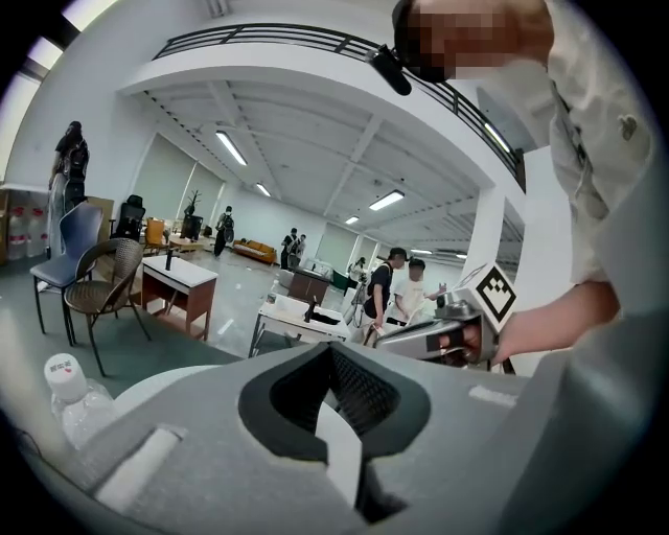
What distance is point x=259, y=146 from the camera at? ~267.0 centimetres
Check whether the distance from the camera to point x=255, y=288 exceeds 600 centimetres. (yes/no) No
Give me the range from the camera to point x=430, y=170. ~190.8 centimetres
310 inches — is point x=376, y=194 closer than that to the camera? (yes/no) Yes
